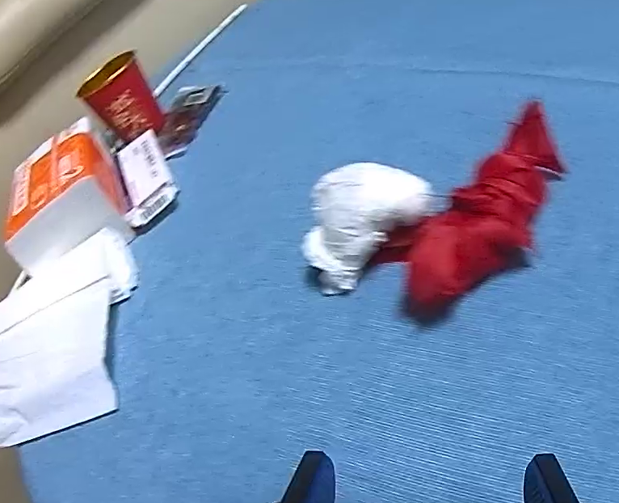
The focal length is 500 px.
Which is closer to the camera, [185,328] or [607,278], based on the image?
[607,278]

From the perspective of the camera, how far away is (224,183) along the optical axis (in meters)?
0.362

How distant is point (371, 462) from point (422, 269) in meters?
0.085

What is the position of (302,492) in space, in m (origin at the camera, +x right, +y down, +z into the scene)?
(-0.003, 0.048, 0.093)

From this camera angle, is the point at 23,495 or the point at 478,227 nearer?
the point at 478,227

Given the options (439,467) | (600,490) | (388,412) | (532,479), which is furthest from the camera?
(388,412)

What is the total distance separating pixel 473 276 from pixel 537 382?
55 mm

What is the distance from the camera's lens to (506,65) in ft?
1.106

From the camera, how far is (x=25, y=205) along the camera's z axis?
0.330 m

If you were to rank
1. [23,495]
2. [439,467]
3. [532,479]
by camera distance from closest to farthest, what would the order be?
[532,479] < [439,467] < [23,495]

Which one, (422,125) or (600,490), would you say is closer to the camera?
(600,490)

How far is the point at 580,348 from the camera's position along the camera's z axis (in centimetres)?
18.6

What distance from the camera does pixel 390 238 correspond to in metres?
0.236

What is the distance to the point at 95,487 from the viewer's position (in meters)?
0.242

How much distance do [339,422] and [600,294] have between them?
0.133 metres

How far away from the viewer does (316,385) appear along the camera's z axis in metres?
0.227

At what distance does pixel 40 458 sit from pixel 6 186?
0.358m

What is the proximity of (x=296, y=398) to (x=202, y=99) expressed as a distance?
323mm

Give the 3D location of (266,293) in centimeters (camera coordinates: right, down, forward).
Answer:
(-2.4, 2.3, 27.6)

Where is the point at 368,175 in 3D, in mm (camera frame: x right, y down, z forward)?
(27, -36, 233)

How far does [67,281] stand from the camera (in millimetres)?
320

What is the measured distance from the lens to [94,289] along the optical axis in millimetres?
310

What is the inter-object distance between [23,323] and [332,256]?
23.5cm
